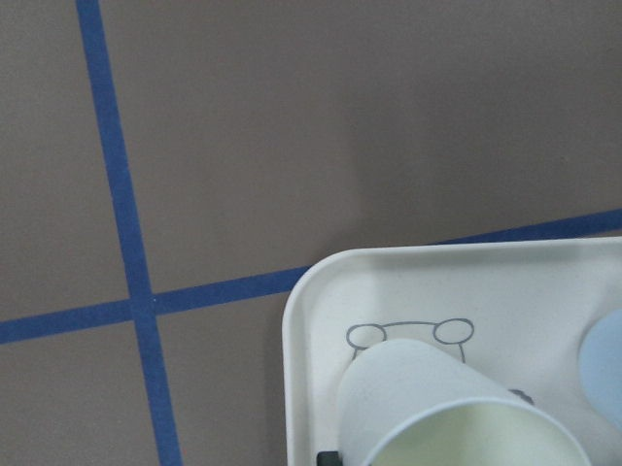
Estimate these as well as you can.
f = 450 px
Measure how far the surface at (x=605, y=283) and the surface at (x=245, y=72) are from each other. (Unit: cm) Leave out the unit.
19.5
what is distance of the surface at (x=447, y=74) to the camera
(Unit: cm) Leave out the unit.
20.9
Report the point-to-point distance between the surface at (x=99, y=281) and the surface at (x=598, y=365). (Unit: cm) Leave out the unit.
23.2
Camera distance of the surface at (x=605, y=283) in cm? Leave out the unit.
21.4
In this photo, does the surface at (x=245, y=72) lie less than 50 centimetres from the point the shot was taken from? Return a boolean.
true
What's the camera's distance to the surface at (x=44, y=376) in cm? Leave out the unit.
20.0
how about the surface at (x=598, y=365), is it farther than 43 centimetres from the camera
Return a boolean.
false
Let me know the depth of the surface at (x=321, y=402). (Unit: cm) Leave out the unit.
20.7
